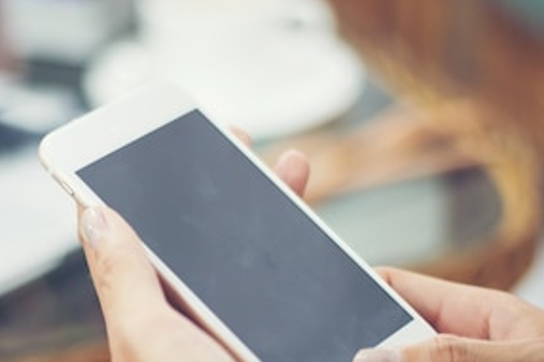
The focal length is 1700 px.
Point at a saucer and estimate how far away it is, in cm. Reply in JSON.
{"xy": [241, 95], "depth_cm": 83.6}
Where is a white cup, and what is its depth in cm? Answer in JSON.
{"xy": [224, 21], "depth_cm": 82.7}
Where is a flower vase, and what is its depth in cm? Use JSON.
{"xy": [57, 14], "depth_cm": 91.0}
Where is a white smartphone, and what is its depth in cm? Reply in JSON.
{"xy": [237, 253], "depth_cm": 58.0}
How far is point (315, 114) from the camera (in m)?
0.83
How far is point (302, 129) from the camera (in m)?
0.82
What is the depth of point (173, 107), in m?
0.60
